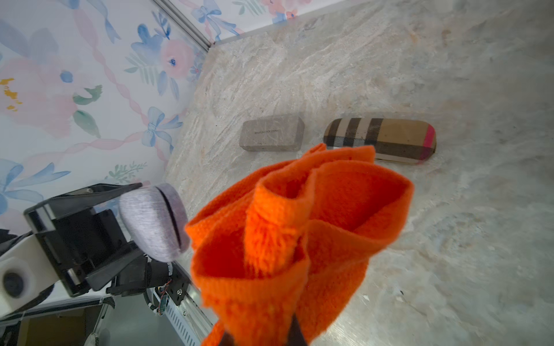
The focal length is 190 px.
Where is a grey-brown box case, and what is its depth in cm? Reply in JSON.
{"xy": [271, 133], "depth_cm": 44.0}
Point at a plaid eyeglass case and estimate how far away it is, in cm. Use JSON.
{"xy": [389, 138], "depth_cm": 29.8}
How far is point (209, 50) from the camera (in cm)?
78.6
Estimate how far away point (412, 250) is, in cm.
27.8
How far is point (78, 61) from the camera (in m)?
0.56
